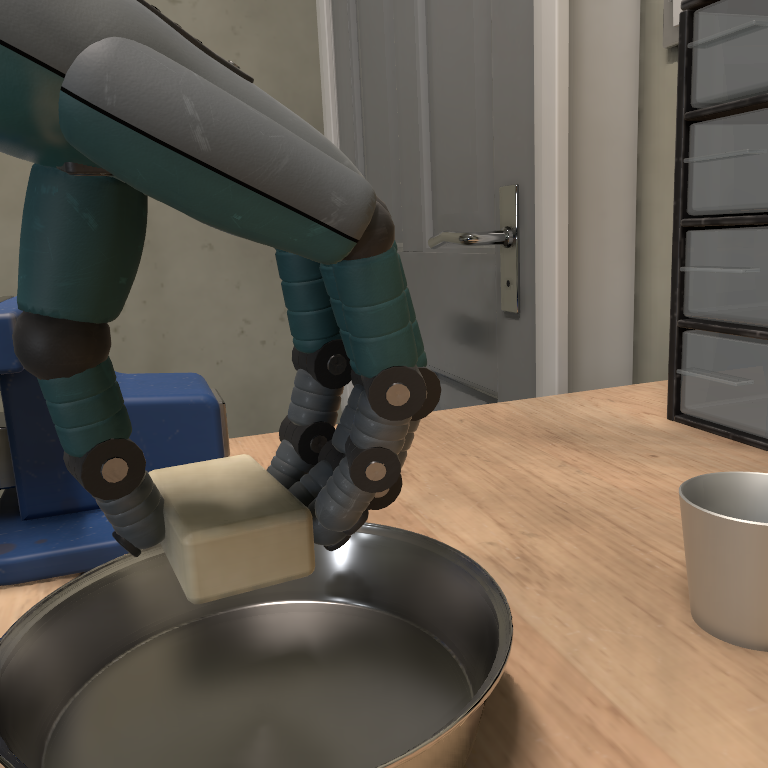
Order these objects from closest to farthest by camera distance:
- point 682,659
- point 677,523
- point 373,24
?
point 682,659
point 677,523
point 373,24

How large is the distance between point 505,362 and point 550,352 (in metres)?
0.135

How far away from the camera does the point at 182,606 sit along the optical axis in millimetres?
274

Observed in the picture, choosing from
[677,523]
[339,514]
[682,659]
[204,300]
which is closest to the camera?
[339,514]

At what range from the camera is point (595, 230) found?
0.798 m

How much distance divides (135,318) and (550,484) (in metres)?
1.424

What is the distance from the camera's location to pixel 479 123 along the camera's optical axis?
0.927 meters

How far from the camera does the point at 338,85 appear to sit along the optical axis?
1.460 meters

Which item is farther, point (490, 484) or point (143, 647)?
point (490, 484)

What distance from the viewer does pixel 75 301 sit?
0.172 m

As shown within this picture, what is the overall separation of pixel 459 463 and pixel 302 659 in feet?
0.827

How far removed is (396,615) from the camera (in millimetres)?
271

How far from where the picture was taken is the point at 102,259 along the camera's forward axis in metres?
0.173

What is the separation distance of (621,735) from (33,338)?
7.87 inches

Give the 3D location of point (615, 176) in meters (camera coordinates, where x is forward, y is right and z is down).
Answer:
(0.794, 0.252, -0.226)

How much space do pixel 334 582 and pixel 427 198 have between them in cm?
91.0

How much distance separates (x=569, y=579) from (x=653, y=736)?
0.101m

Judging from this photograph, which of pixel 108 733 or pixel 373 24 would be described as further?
pixel 373 24

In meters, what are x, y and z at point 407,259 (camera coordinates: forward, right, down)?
(1.206, 0.039, -0.206)

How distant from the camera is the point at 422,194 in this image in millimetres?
1118

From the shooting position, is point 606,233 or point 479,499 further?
point 606,233

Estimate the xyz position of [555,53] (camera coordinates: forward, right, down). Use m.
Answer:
(0.718, 0.169, -0.326)

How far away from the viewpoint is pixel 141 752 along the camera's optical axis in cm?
20.6
